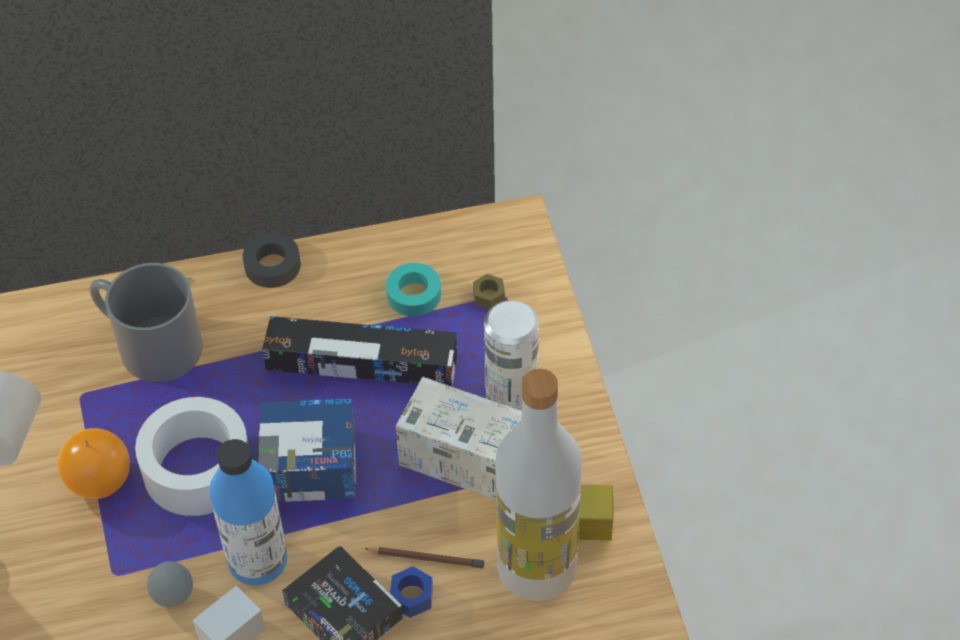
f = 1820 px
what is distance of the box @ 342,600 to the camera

approximately 1.69 m

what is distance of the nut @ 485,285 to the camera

approximately 1.94 m

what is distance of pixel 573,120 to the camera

approximately 3.26 m

